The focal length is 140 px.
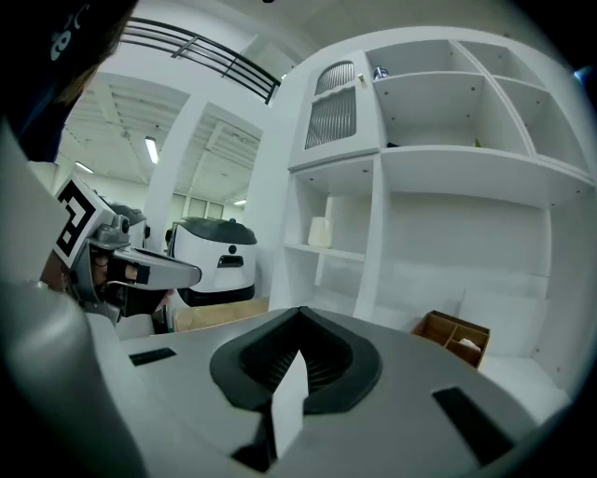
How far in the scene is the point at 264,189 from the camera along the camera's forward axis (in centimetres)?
124.2

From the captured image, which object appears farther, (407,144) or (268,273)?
(268,273)

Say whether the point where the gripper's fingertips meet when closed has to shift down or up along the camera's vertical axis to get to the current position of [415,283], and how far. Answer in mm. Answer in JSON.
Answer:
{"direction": "down", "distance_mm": 102}

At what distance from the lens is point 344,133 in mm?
332

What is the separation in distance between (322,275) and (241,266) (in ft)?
1.63

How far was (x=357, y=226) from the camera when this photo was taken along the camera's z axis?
576 mm

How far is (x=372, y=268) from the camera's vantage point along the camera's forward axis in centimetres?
27.5

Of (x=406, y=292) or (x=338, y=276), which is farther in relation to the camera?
(x=338, y=276)

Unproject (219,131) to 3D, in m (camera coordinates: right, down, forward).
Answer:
(-1.160, -1.569, 1.599)

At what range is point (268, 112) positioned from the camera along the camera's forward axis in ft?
4.82

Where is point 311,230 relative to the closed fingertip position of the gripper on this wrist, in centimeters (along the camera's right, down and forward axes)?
(4.5, -8.2, 35.0)

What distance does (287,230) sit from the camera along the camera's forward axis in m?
0.46

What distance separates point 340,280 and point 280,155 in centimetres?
112.5

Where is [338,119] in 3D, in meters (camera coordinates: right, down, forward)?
(0.119, -0.364, 0.349)

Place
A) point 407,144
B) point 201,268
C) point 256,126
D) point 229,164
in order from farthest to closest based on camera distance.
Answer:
1. point 229,164
2. point 256,126
3. point 201,268
4. point 407,144

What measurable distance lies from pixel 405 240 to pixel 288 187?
458mm

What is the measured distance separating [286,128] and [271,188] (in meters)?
0.63

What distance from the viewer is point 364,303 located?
271mm

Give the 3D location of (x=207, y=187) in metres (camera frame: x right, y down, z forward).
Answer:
(-2.877, -1.622, 3.830)

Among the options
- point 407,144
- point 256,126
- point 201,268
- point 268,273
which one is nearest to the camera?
point 407,144

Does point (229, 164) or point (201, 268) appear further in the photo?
point (229, 164)

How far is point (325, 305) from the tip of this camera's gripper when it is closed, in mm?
529

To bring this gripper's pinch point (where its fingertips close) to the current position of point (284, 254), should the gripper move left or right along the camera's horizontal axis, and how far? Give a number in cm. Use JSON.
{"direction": "left", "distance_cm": 4.0}

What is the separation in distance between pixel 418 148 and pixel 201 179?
14.891 feet

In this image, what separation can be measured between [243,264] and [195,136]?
2430mm

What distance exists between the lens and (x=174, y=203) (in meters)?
4.40

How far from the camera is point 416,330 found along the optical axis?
10.59 inches
